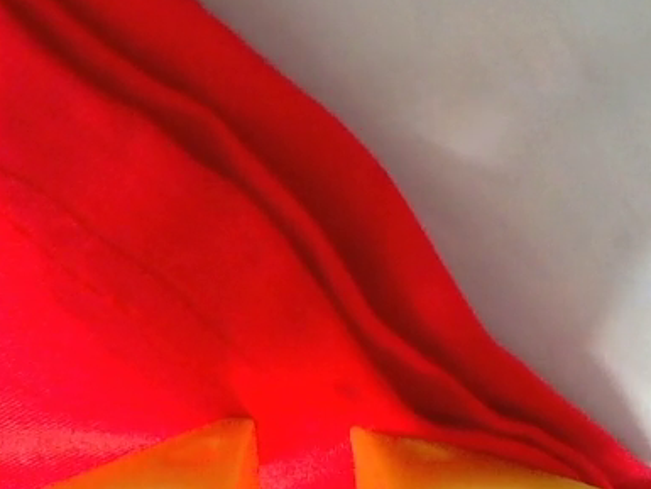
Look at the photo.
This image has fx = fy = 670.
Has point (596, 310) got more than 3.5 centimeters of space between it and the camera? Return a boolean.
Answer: true
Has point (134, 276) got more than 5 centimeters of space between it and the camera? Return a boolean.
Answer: true
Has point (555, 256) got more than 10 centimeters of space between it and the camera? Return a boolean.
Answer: false
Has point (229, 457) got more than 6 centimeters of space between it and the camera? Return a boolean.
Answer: true
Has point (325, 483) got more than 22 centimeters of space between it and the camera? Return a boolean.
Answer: false
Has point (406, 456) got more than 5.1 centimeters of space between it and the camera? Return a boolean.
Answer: true
